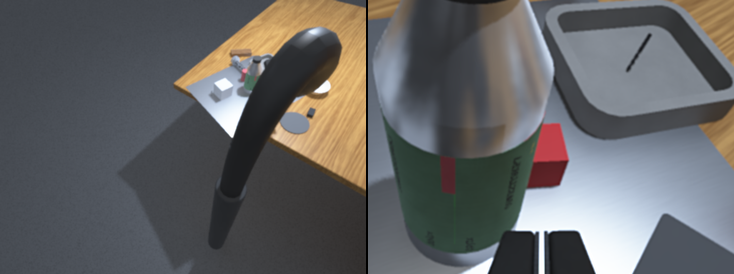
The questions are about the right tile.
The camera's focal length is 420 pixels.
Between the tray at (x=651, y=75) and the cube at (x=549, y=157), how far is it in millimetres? 123
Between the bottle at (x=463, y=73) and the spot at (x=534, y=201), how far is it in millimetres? 121
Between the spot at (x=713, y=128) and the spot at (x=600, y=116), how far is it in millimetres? 85
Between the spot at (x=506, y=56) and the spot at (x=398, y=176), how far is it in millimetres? 69
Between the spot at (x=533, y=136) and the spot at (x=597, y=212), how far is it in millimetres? 96
